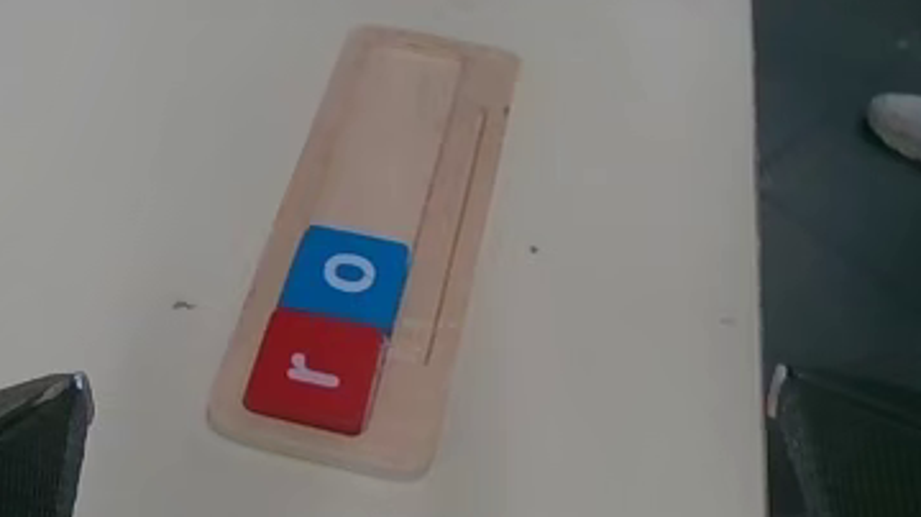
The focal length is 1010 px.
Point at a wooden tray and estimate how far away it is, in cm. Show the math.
Position in the image: (405, 142)
Opposite edges: (273, 227), (473, 270)
Size in pixels = √((473 − 273)² + (270 − 227)²) = 205 px
Actual size ≈ 6.3 cm
Depth = focal length × actual size ÷ size in pixels = 1010 × 6.3 ÷ 205 = 31.0 cm
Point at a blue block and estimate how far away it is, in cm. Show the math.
Position in the image: (346, 275)
Opposite edges: (293, 262), (402, 290)
Size in pixels = √((402 − 293)² + (290 − 262)²) = 113 px
Actual size ≈ 3.3 cm
Depth = focal length × actual size ÷ size in pixels = 1010 × 3.3 ÷ 113 = 29.5 cm
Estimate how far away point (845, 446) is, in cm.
9.1
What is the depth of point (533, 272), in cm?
30.5
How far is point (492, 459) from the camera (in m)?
0.267
